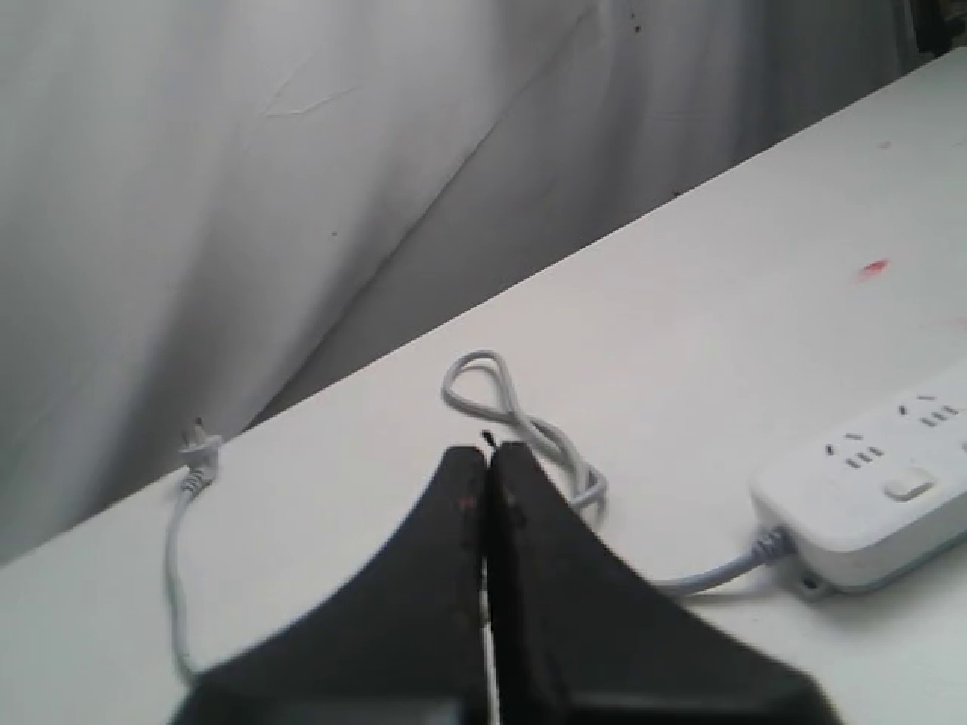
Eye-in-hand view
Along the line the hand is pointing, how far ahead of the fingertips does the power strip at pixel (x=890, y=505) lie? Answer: 16.1 cm
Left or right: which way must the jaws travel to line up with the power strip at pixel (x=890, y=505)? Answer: Right
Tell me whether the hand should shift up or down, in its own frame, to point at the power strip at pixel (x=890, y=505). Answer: Down
